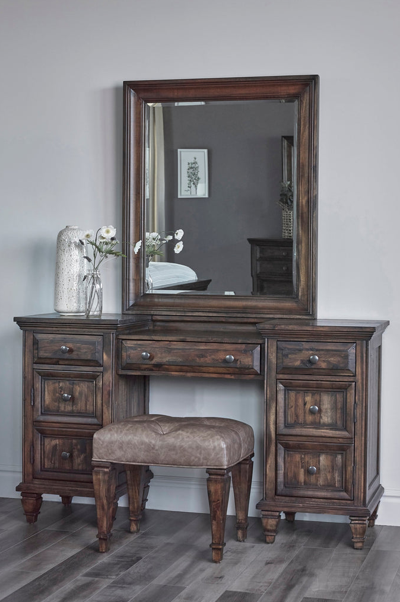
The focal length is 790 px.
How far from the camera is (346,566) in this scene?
112 inches

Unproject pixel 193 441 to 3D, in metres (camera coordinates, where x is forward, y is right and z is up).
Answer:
(2.87, -0.02, -0.51)

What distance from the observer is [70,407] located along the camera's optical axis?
3.31m

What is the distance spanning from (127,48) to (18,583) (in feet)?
7.72

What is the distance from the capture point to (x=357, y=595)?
2566mm

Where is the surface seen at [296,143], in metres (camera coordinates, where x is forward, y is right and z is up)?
(3.43, 0.42, 0.68)

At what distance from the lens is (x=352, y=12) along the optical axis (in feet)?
11.2

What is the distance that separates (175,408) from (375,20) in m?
1.92

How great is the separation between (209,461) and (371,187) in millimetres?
1394

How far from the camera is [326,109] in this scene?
11.2ft

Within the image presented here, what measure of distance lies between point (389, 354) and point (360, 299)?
0.88 ft

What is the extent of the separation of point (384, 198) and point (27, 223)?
1673 mm

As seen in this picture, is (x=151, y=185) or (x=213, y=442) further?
(x=151, y=185)

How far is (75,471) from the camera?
3.32 meters

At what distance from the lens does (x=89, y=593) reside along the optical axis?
256cm

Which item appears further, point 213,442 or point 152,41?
point 152,41

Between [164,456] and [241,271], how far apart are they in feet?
3.22

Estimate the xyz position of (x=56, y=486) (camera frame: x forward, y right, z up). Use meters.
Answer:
(3.34, -0.61, -0.78)

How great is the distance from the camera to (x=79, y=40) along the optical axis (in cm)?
371

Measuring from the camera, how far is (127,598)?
2.52m

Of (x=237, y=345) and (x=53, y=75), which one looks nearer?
(x=237, y=345)
